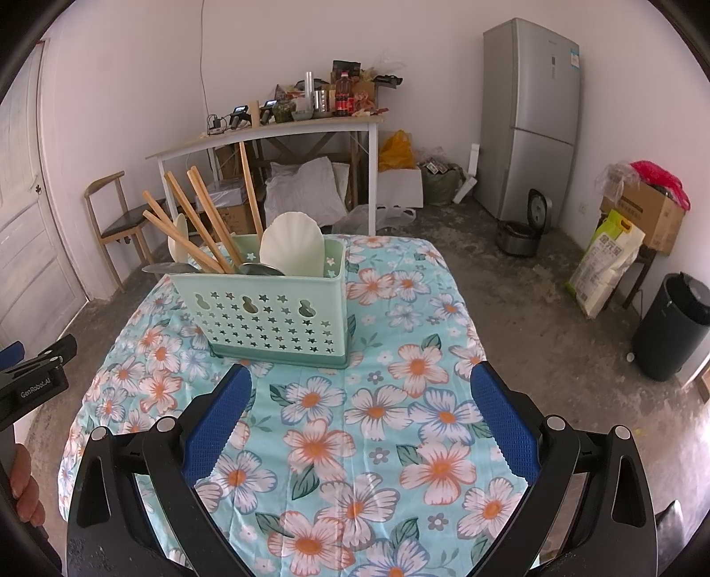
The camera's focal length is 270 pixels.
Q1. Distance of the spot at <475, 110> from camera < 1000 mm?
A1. No.

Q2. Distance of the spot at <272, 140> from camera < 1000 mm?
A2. No.

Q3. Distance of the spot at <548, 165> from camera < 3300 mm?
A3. Yes.

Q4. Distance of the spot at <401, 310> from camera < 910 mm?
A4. Yes.

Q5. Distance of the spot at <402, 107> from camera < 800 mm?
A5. No.

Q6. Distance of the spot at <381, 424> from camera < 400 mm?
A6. Yes.

